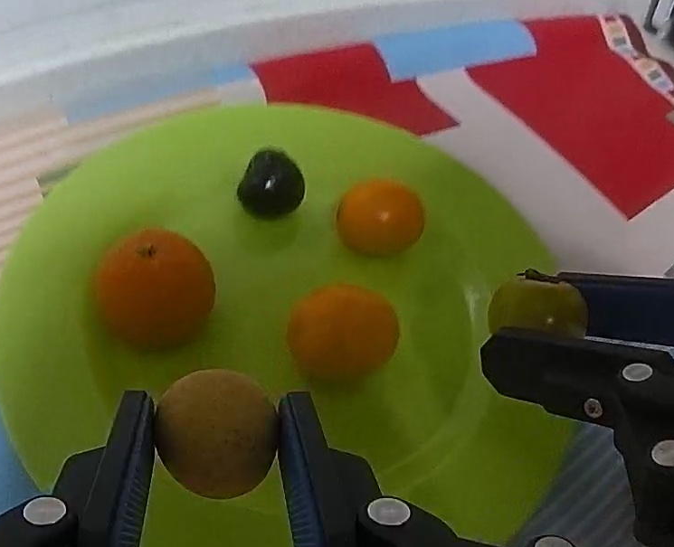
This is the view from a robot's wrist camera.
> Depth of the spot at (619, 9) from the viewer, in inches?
19in
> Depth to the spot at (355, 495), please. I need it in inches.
3in
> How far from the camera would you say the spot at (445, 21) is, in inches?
14in
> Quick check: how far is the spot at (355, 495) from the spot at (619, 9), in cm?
58cm
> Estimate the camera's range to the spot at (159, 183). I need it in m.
0.22m
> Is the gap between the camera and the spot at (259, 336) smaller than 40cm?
yes
